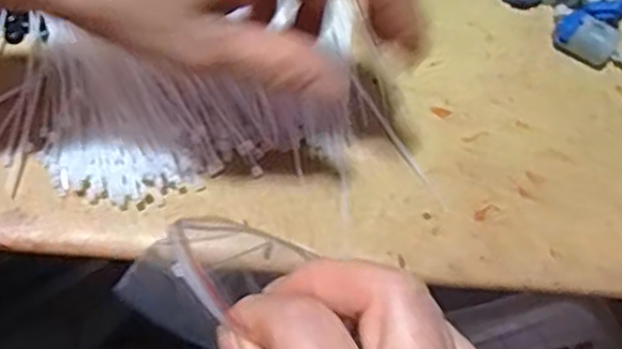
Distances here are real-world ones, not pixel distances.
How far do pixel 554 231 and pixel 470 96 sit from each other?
7.4cm

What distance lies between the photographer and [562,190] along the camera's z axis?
364 millimetres

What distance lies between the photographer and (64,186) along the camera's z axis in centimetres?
32.5

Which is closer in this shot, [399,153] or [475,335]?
[399,153]

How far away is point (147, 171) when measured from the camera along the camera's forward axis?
0.33m

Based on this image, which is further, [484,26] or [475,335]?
[475,335]

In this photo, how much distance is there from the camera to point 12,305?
82.8 cm

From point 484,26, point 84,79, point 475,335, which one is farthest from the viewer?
point 475,335

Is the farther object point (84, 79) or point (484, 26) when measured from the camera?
point (484, 26)

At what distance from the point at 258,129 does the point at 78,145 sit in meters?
0.09

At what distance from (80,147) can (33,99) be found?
37 mm

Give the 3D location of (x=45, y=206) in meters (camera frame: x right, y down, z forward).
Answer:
(-0.122, 0.015, 0.323)

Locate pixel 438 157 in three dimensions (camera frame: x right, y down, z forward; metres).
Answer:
(0.059, -0.009, 0.361)

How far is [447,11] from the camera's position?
38.8cm

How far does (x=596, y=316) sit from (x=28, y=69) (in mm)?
655

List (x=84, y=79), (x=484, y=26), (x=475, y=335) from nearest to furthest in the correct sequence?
(x=84, y=79)
(x=484, y=26)
(x=475, y=335)

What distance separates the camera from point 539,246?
0.35 metres

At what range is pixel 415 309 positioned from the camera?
8.81 inches

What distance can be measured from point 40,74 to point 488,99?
0.22 m

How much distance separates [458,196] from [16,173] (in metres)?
0.21

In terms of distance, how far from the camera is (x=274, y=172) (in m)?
0.34

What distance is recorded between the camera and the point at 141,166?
12.82 inches

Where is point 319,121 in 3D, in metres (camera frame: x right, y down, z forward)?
(0.003, -0.026, 0.352)
